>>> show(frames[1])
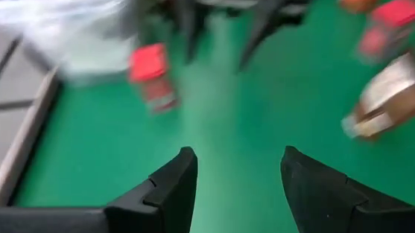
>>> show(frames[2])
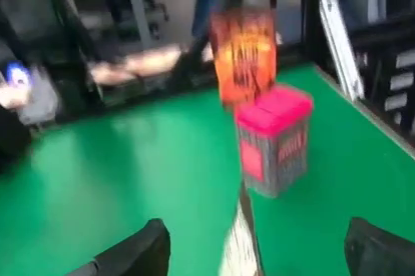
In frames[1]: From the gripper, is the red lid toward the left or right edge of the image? right
